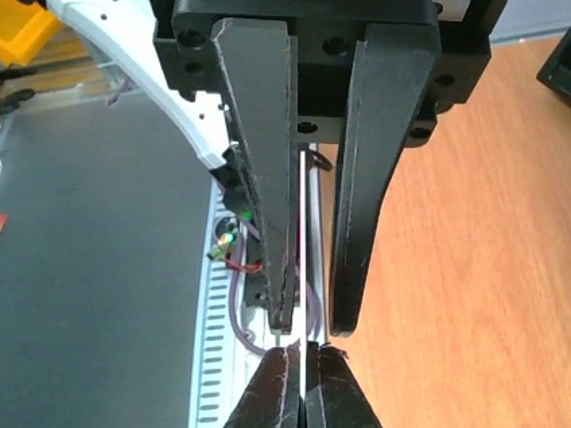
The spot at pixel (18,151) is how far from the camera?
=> 30.2 in
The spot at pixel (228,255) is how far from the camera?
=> 22.4 in
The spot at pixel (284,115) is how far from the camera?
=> 5.1 in
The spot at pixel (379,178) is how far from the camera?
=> 5.2 in
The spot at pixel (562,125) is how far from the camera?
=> 22.8 in
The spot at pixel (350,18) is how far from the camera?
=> 5.3 in
